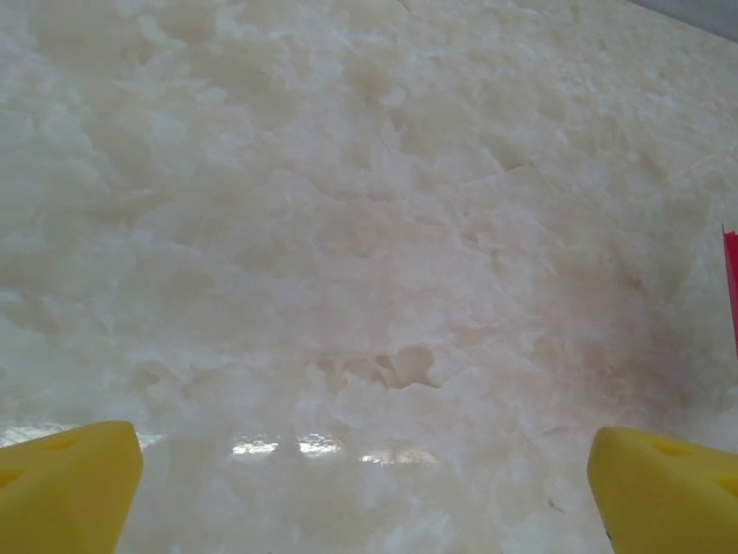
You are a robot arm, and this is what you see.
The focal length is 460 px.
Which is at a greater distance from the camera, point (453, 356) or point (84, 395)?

point (453, 356)

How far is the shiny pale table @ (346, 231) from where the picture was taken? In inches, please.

11.8 inches

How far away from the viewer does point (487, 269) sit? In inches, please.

12.8 inches

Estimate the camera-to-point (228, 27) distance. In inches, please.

12.5 inches

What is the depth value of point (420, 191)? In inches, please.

12.9 inches

